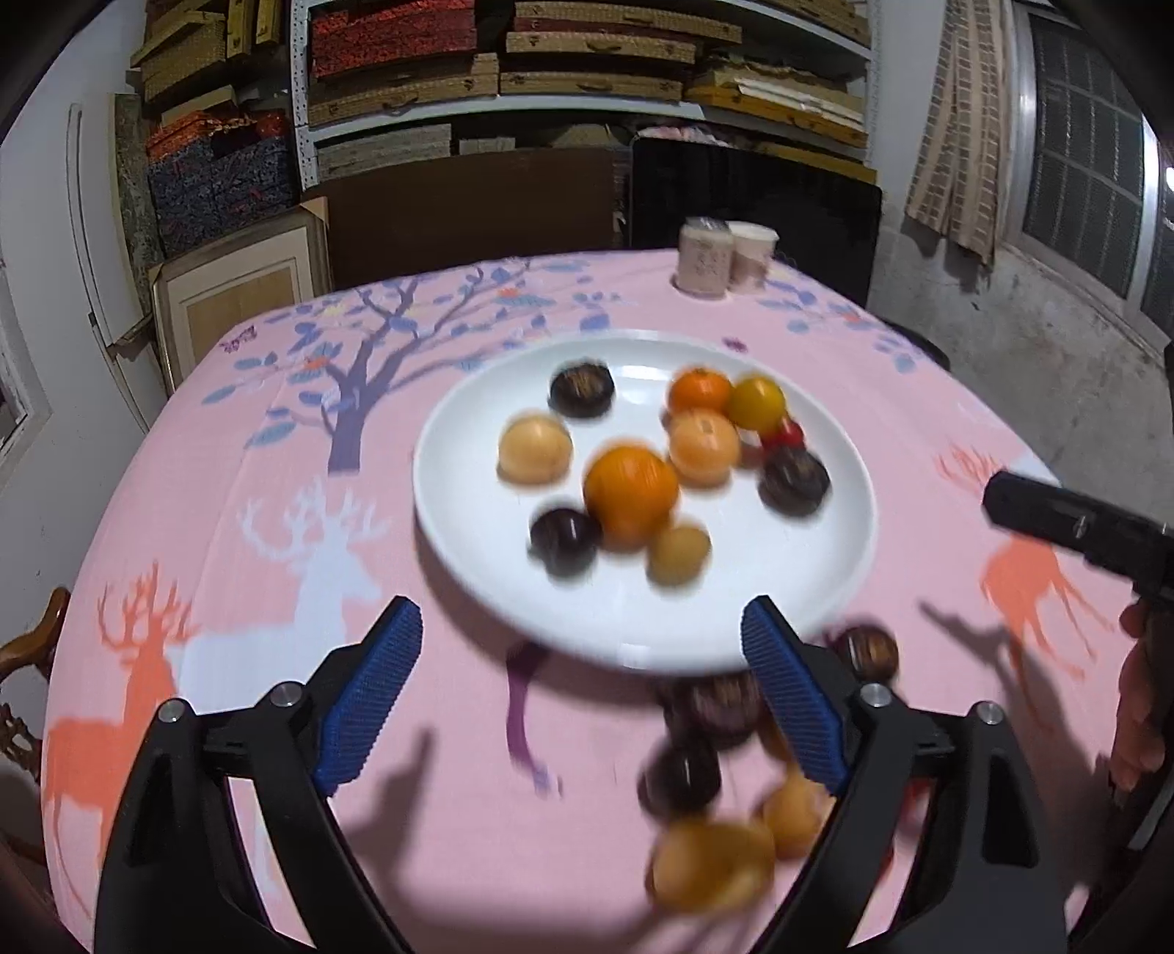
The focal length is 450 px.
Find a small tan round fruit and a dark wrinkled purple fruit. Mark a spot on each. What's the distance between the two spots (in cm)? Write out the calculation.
Small tan round fruit: pixel (679, 551), depth ≈ 19.5 cm
Dark wrinkled purple fruit: pixel (564, 538), depth ≈ 19.7 cm
Gap across the image ≈ 5.1 cm
Depth gap = 19.7 − 19.5 = 0.2 cm
Total distance = √(gap across the image² + depth gap²) = √(5.1² + 0.2²) = 5.1 cm
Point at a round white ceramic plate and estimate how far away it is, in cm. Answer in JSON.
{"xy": [609, 617], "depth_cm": 19.2}
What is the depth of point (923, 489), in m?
0.265
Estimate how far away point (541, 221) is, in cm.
113.9
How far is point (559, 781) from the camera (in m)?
0.148
